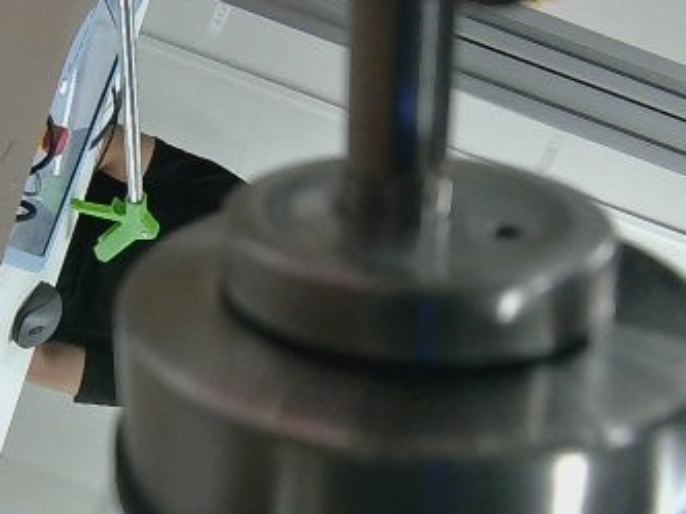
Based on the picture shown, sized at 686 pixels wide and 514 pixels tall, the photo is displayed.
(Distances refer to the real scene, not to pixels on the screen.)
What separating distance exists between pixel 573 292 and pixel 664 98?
431mm

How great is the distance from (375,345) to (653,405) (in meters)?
0.058

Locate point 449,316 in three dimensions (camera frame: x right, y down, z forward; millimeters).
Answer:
(18, 10, 168)

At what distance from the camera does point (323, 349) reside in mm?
171

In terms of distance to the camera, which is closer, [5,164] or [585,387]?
[585,387]

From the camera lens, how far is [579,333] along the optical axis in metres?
0.191

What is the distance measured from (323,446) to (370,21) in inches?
2.87

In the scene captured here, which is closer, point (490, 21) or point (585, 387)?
point (585, 387)

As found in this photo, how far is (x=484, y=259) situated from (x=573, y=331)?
0.94 inches

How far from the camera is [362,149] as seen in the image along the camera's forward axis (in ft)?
0.599

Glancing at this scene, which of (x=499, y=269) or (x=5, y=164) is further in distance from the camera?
(x=5, y=164)

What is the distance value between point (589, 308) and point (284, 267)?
0.205 feet

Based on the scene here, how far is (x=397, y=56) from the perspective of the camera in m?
0.169

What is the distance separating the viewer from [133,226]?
1222mm

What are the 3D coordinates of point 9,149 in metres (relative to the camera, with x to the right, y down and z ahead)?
(-0.199, -0.064, 0.558)

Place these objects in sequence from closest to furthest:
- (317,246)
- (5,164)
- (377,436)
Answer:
(377,436)
(317,246)
(5,164)

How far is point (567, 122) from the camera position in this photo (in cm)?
58.5

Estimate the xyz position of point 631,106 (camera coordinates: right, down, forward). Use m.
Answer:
(0.172, -0.090, 0.580)

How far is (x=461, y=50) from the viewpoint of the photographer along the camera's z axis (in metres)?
0.581

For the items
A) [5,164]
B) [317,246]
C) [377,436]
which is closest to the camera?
[377,436]

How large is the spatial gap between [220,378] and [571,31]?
0.466 meters

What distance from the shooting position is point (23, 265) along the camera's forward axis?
38.72 inches

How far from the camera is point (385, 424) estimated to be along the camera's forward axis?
0.521ft
